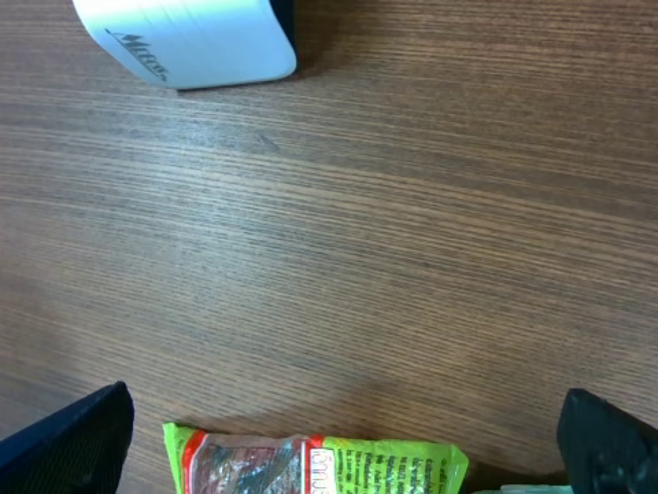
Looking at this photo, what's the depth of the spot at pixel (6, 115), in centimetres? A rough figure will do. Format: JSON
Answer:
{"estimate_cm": 28}
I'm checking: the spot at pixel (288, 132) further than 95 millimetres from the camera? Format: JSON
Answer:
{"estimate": true}
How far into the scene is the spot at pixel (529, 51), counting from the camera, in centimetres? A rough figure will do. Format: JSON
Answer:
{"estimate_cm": 19}
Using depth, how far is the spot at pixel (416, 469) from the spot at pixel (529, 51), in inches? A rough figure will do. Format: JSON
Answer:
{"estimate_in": 7}
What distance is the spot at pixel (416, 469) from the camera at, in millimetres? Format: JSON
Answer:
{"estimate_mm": 162}
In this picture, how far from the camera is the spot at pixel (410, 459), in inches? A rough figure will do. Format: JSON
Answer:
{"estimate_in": 6}
